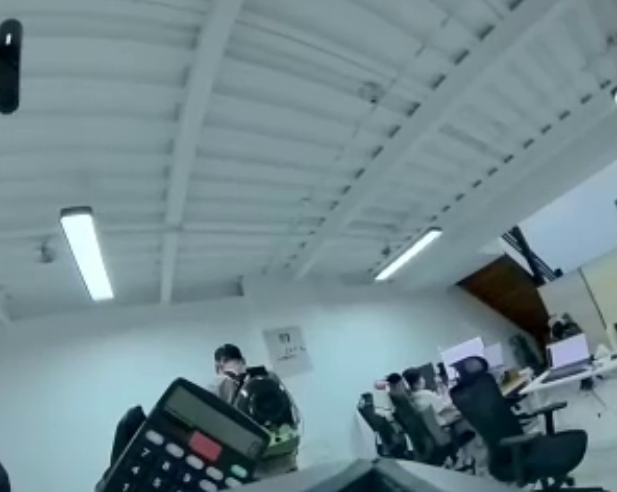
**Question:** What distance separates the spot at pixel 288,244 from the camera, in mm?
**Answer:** Roughly 3746 mm.

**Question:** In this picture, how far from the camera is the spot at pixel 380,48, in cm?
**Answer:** Close to 182.3 cm.

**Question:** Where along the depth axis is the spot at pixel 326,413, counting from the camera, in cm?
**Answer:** About 338.1 cm.

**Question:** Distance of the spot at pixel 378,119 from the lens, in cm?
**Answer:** Approximately 236.0 cm.

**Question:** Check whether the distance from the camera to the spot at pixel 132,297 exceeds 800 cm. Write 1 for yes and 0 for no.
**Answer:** 0

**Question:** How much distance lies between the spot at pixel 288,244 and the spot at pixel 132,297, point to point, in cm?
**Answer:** Around 189.7 cm.

